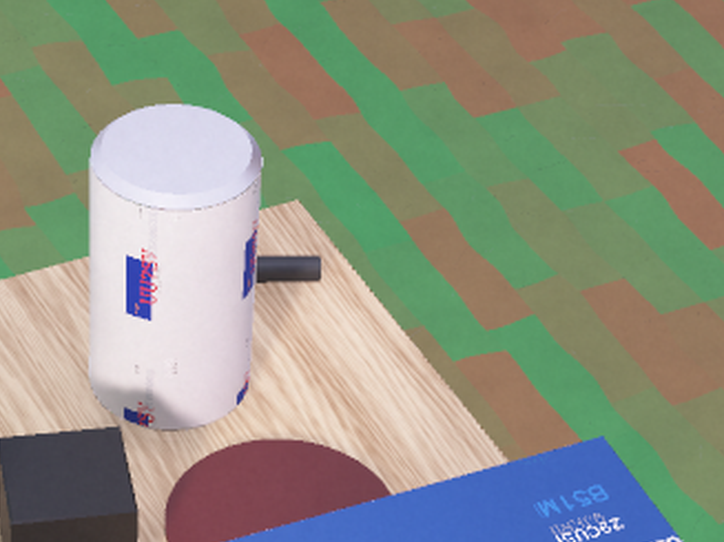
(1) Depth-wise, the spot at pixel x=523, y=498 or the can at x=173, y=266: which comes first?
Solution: spot at pixel x=523, y=498
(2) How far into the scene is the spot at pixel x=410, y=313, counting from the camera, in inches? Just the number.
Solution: 84.8
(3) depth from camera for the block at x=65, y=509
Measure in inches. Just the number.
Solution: 38.3
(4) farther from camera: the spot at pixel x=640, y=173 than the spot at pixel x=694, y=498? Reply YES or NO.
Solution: YES.
